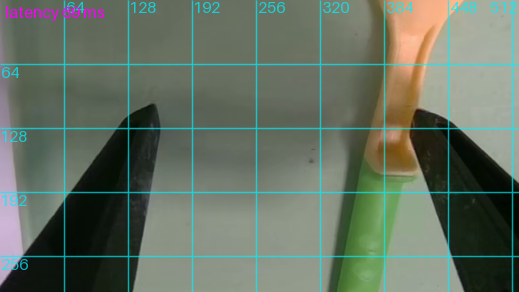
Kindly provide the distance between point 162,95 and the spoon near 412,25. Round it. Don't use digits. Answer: seven centimetres
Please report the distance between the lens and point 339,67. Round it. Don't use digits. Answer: thirteen centimetres
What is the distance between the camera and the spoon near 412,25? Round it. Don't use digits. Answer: twelve centimetres
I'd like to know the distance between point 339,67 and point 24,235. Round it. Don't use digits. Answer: twelve centimetres
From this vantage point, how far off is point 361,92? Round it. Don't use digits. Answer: thirteen centimetres
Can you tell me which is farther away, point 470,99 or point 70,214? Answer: point 470,99
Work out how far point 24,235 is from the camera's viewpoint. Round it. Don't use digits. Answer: fifteen centimetres
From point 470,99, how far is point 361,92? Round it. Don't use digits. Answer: three centimetres
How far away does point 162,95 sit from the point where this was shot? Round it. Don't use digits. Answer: thirteen centimetres
